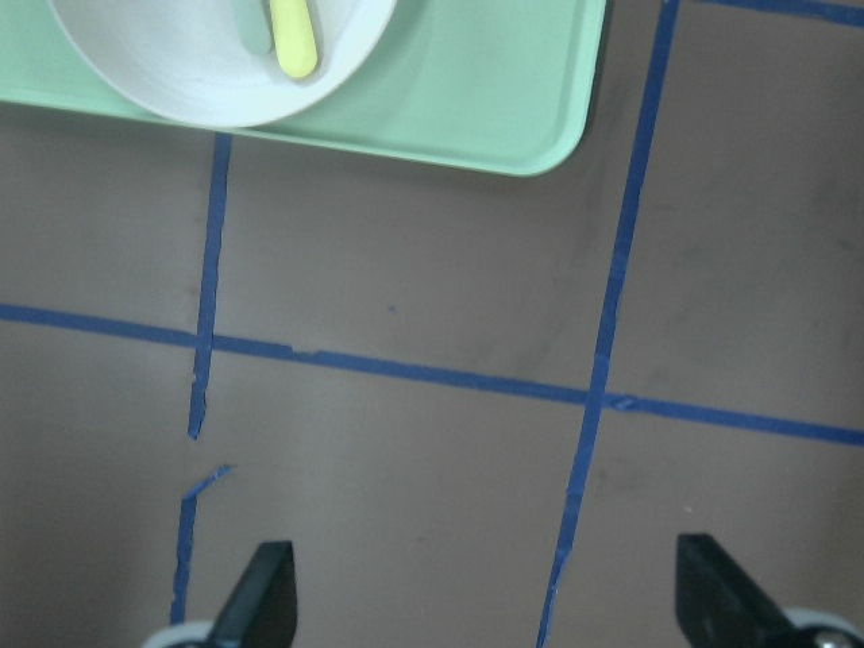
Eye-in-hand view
Q: Gust hitting the plate at (x=176, y=57) on its centre-facing side: would it move right or left in the photo?
A: left
Q: Is a small rightward camera yaw a good way to centre the plate at (x=176, y=57)?
A: no
